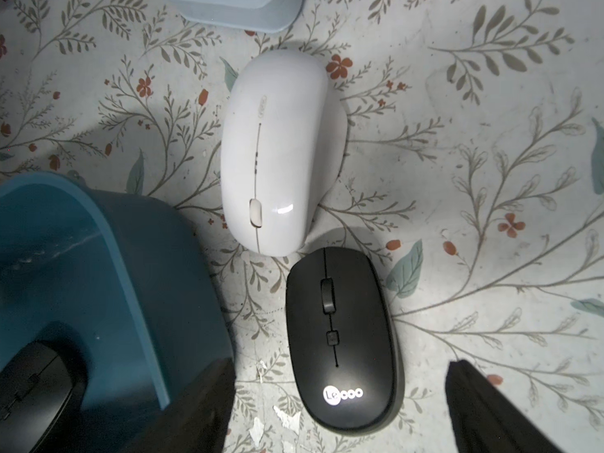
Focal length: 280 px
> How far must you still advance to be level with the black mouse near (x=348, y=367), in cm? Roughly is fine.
Roughly 3 cm
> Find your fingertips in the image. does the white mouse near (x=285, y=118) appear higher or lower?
Higher
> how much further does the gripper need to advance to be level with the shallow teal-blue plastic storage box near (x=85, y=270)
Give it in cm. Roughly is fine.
Roughly 11 cm
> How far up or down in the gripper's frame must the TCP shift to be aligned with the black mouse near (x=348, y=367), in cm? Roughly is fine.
4 cm down
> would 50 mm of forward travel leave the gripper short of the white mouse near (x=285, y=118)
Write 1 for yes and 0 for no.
1
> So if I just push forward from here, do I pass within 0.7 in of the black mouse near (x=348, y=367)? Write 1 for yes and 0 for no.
0
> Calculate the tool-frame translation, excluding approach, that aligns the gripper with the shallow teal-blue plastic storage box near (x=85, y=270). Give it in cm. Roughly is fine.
20 cm left, then 4 cm down
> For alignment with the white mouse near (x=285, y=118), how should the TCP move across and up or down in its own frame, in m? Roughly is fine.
0.03 m left, then 0.07 m up
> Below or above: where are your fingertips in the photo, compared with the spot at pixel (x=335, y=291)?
Below
